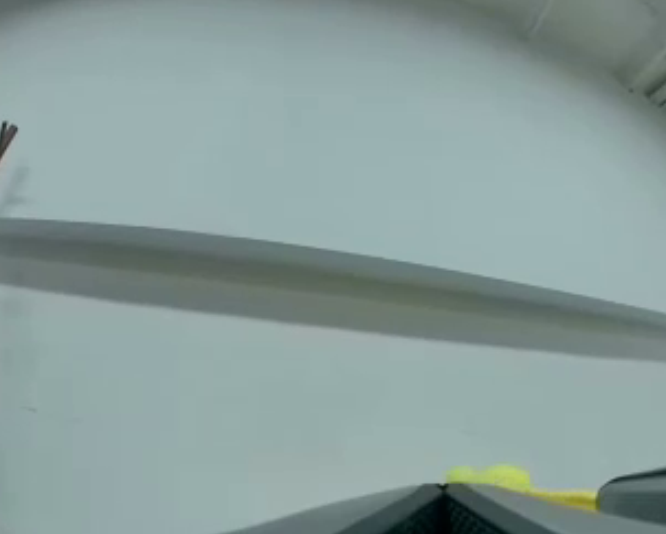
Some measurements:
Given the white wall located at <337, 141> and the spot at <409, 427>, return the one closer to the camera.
the spot at <409, 427>
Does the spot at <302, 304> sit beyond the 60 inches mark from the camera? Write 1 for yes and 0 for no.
0
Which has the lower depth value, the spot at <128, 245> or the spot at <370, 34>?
the spot at <128, 245>
